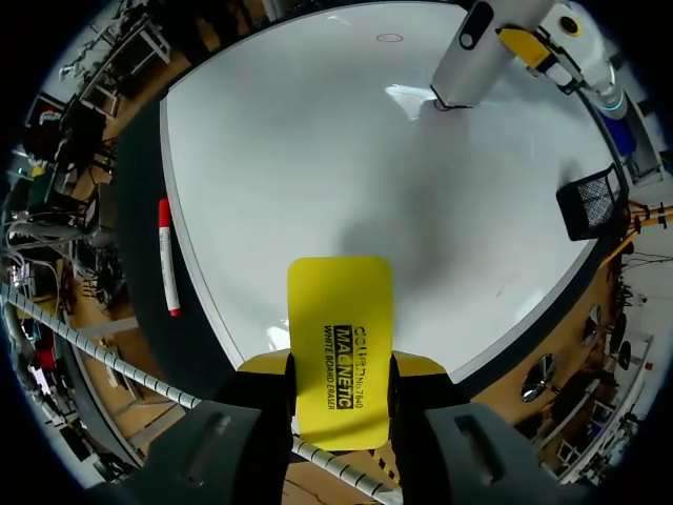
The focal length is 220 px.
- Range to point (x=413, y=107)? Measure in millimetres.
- 195 mm
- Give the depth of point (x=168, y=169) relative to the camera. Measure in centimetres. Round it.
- 21 cm
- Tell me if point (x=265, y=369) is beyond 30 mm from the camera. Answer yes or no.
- Yes
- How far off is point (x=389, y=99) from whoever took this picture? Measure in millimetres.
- 196 mm
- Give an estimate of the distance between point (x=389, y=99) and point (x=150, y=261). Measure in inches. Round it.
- 14 in
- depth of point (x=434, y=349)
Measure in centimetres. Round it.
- 19 cm
